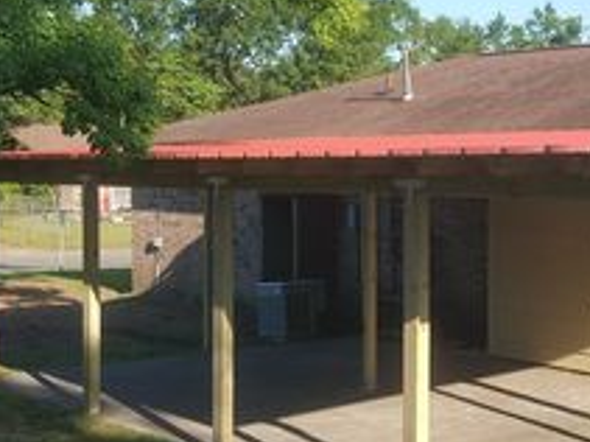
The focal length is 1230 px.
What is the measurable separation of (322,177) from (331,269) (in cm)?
955

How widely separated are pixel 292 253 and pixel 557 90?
5.56m

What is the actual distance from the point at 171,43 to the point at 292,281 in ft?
132

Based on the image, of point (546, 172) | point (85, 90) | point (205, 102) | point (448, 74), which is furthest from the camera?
point (448, 74)

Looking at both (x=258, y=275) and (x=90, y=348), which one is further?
(x=258, y=275)

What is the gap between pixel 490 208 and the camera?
47.2ft

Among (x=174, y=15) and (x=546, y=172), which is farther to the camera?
(x=174, y=15)

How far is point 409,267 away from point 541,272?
248 inches

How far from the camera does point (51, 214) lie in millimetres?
48066

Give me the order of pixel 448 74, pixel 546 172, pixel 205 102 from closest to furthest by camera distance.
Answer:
pixel 546 172 < pixel 205 102 < pixel 448 74

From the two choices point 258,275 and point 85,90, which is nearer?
point 85,90

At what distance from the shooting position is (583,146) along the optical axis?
616 cm

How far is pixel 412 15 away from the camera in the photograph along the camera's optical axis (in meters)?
71.0

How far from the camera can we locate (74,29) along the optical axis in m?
9.98

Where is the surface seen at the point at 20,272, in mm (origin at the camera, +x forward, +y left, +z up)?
(28036, 5849, -1119)

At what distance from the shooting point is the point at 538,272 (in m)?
13.7

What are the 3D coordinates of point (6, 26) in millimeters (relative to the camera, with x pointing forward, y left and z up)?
(10029, 2202, 1515)

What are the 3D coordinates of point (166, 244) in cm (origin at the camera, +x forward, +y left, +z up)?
(2078, 206, -39)

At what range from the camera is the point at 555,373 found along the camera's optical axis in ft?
43.2

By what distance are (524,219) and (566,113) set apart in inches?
79.7

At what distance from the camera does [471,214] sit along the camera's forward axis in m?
15.0

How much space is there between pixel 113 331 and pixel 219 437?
7824 mm

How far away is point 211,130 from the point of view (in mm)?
18427
